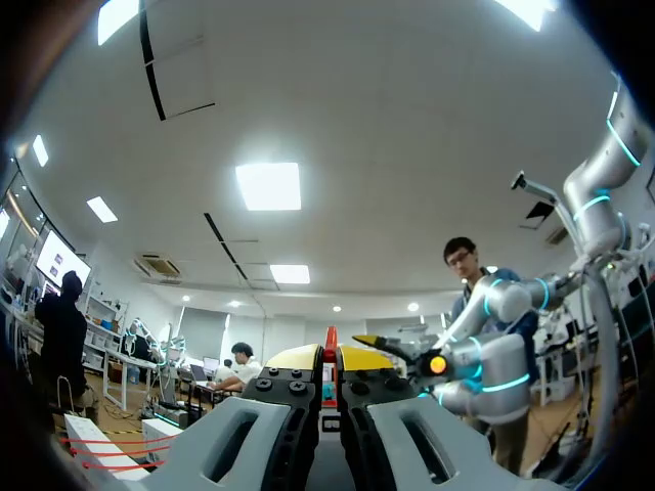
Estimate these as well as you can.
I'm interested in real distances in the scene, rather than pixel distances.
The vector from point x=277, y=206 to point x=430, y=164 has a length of 5.1 feet.
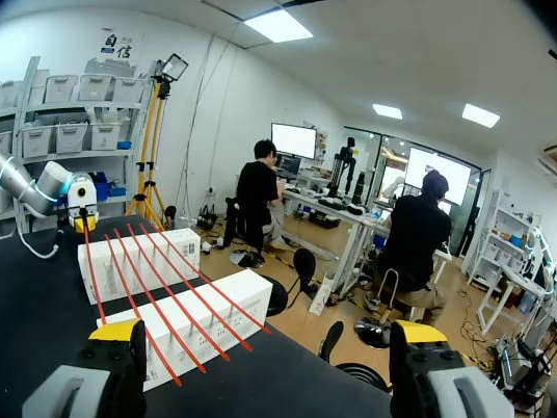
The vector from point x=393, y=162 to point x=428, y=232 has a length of 16.0 feet.
